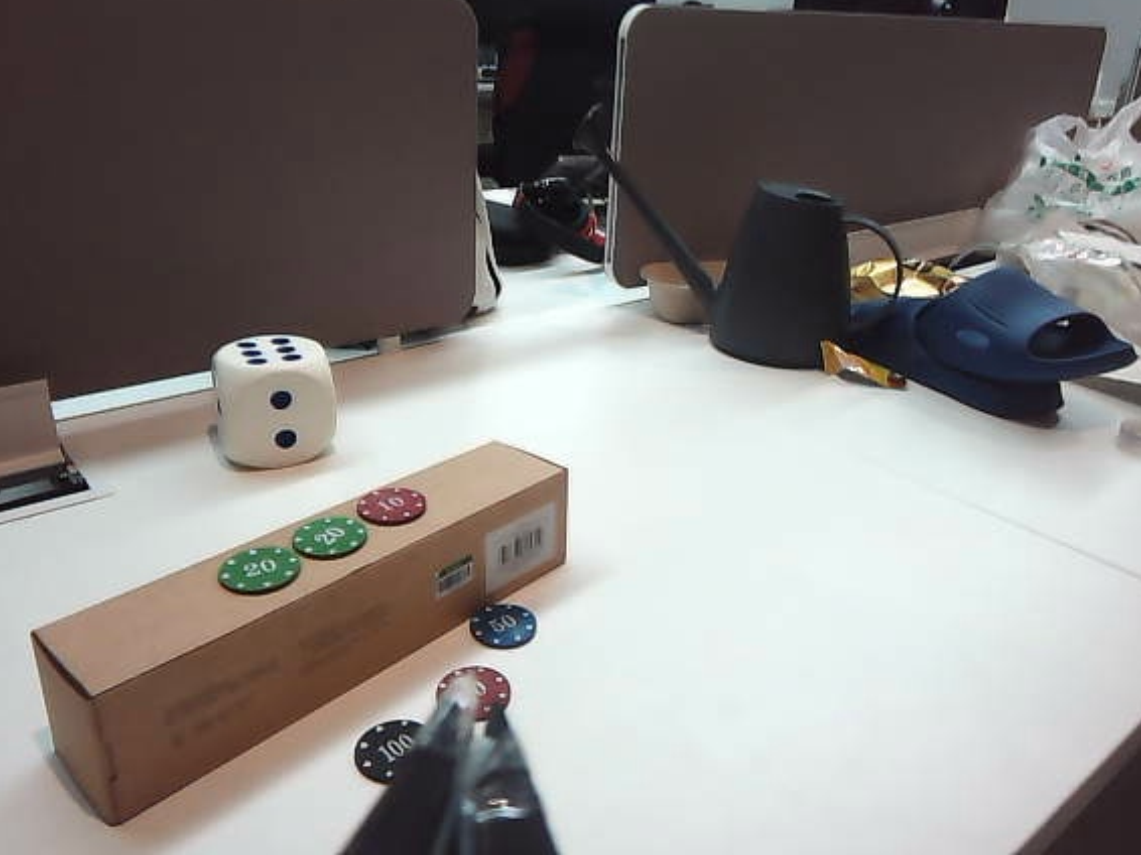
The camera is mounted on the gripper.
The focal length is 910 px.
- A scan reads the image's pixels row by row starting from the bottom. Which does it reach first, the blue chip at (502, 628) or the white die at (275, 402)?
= the blue chip
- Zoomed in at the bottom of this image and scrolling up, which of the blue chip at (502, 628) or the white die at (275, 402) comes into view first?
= the blue chip
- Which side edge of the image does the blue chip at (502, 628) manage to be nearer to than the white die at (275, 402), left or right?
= right
